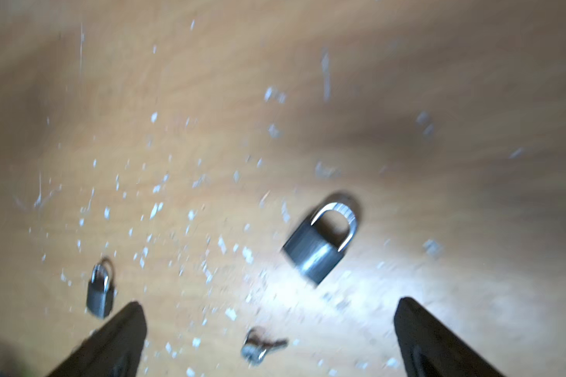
If this photo were turned upside down, would the small padlock at pixel x=101, y=288 show up to the right or left of the dark padlock at pixel x=310, y=251?
right

If a detector's box slid from the dark padlock at pixel x=310, y=251 onto the small padlock at pixel x=101, y=288 by mistake, did it slide left or right?
left

